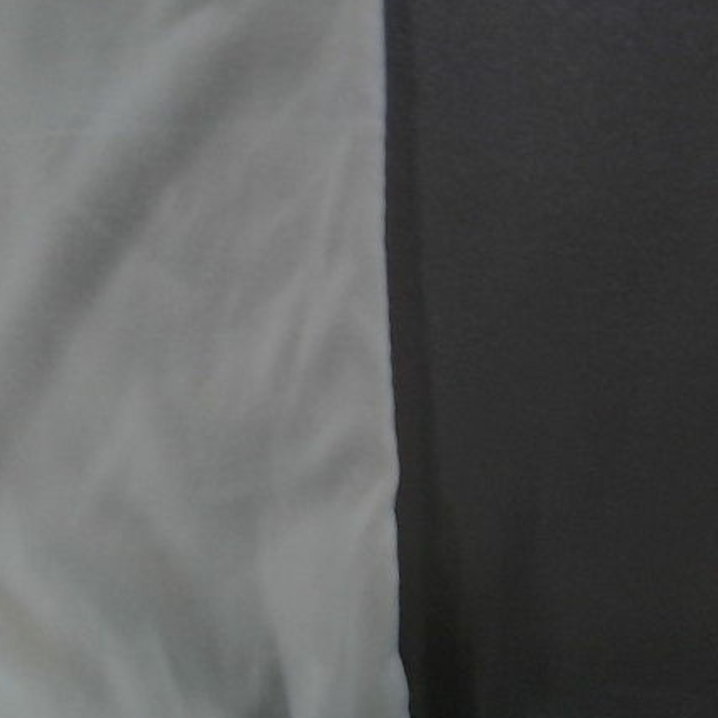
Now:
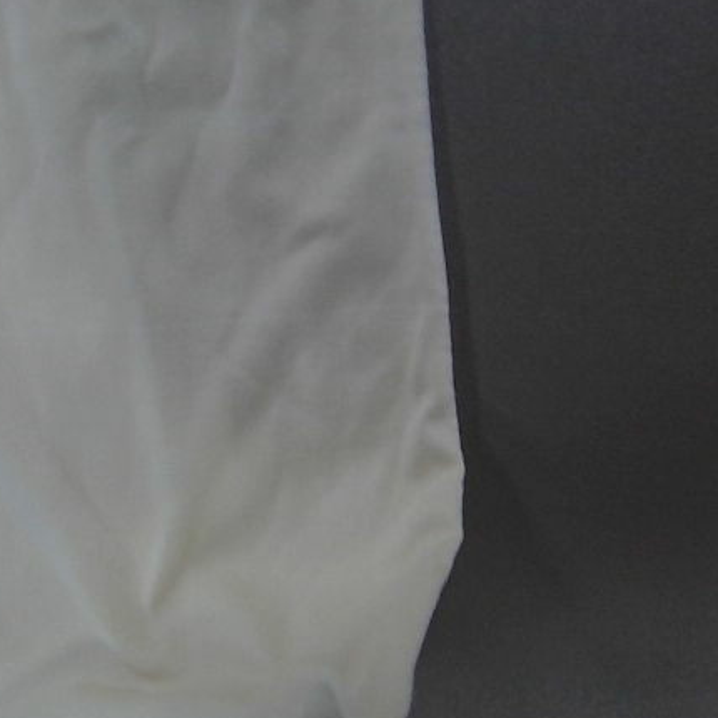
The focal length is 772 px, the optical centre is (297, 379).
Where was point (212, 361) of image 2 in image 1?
[42, 191]
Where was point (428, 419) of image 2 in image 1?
[345, 295]
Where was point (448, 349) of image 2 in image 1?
[379, 191]
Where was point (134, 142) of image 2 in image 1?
out of view
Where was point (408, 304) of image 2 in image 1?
[327, 119]
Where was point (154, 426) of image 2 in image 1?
out of view
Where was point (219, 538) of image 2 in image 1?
[42, 449]
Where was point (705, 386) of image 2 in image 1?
out of view
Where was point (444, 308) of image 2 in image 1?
[379, 128]
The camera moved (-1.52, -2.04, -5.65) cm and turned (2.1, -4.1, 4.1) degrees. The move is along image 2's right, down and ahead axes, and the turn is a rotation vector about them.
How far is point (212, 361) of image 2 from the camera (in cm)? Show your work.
Match in image 1: (42, 191)
Lens distortion: small
Without the rotation = (42, 191) rotated by (-2.1, 4.1, -4.1) degrees = (92, 240)
Parallax in y = 240 - 361 = -121 px
Pixels from centre = 240 - 379 = -139 px
Depth = (focal length * move down - pixels from centre * move ahead) / parallax = (772 * (-2.04) - (-139) * (-5.65)) / (-121) = (-1574.88 - 785.35) / (-121) = -2360.23 / (-121) = 19.5 cm
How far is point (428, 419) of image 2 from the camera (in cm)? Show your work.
Match in image 1: (345, 295)
Lens distortion: small
Without the rotation = (345, 295) rotated by (-2.1, 4.1, -4.1) degrees = (395, 318)
Parallax in y = 318 - 419 = -101 px
Pixels from centre = 318 - 379 = -61 px
Depth = (focal length * move down - pixels from centre * move ahead) / parallax = (772 * (-2.04) - (-61) * (-5.65)) / (-101) = (-1574.88 - 344.65) / (-101) = -1919.53 / (-101) = 19.0 cm
